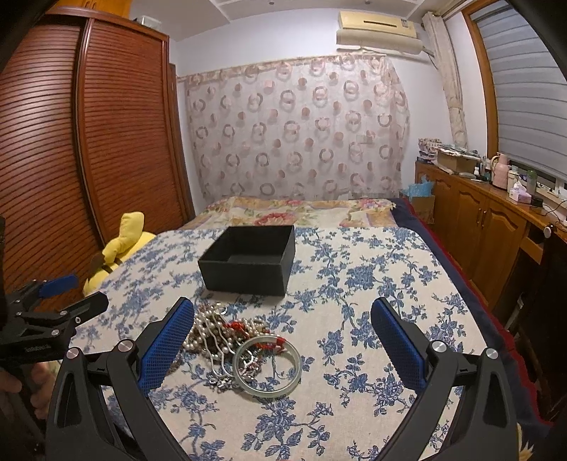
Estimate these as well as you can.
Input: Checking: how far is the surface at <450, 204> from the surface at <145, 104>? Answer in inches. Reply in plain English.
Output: The distance separating the surface at <450, 204> and the surface at <145, 104> is roughly 87.6 in.
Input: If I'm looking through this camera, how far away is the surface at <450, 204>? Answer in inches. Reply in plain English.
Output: The range from the camera to the surface at <450, 204> is 52.0 in.
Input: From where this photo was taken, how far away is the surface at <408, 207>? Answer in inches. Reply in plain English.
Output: The depth of the surface at <408, 207> is 50.3 in.
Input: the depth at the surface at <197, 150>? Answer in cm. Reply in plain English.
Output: The camera is separated from the surface at <197, 150> by 216.9 cm.
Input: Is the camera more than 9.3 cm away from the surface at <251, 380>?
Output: yes
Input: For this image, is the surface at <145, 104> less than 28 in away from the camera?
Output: no
